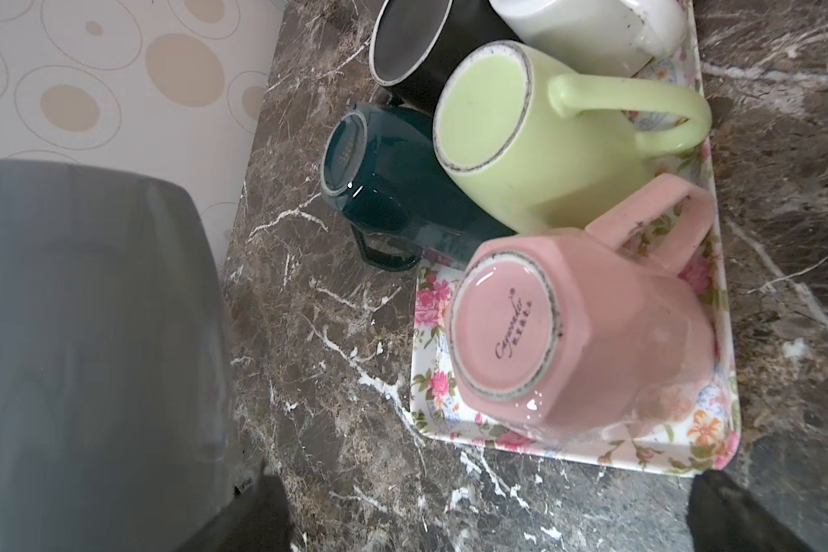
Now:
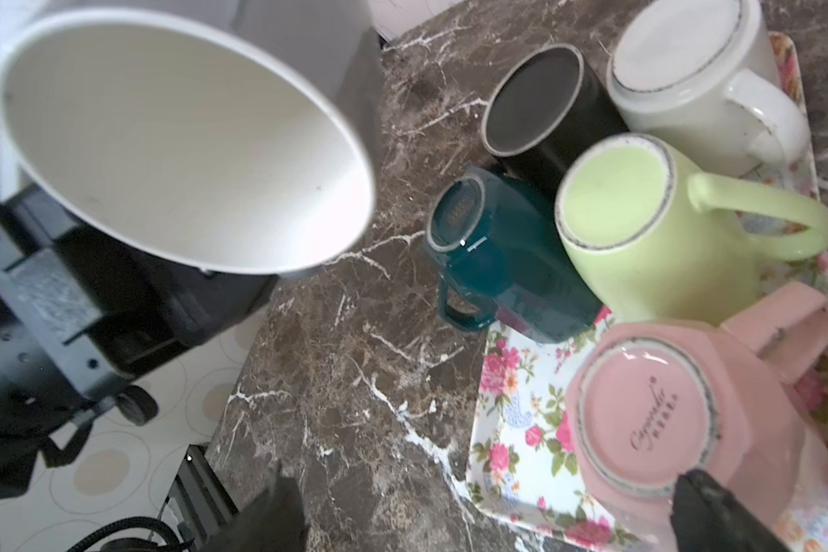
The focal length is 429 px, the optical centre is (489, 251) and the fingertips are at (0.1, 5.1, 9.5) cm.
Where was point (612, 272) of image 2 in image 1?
[490, 191]
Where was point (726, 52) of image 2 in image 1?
out of view
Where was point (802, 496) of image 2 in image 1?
[687, 373]
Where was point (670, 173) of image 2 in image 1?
[528, 79]
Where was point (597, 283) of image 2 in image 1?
[488, 205]
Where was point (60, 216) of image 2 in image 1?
out of view
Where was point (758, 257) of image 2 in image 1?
[645, 155]
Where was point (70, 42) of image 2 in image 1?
out of view
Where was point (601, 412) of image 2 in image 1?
[470, 329]
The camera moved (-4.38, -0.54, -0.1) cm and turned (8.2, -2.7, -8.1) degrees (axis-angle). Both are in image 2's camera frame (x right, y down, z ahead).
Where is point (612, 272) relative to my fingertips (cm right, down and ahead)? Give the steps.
Match in image 1: (490, 191)
Lens distortion: small
Corrected for the turn = (490, 191) rotated by (-8.2, 2.7, 8.1) degrees = (514, 255)
Shift in x = 514 - 612 = -98 px
Pixels from centre = 514 - 489 = 25 px
Depth = (focal length * move right - pixels from centre * move ahead) / shift = (429 * (-4.38) - 25 * (-0.1)) / (-98) = (-1879.02 - (-2.5)) / (-98) = -1876.52 / (-98) = 19.1 cm
Right of the camera = (x - centre x) * depth / focal length = (612 - 489) * 19.1 / 429 = 5.5 cm
Down from the camera = (y - centre y) * depth / focal length = (272 - 251) * 19.1 / 429 = 0.9 cm
From the fingertips = (right, down, depth) - fingertips = (5.5, 0.9, 19.1) - (0.1, 5.1, 9.5) = (5.4, -4.2, 9.6) cm
Between the fingers? no
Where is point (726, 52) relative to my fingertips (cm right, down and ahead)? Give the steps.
Match in image 1: out of view, so can't triangulate
Depth by eye: about 21.0 cm
Right of the camera: about 11.6 cm
Down from the camera: about -9.1 cm
From the fingertips = (right, down, depth) - fingertips = (11.6, -9.1, 21.0) - (0.1, 5.1, 9.5) = (11.5, -14.2, 11.5) cm
Between the fingers? no
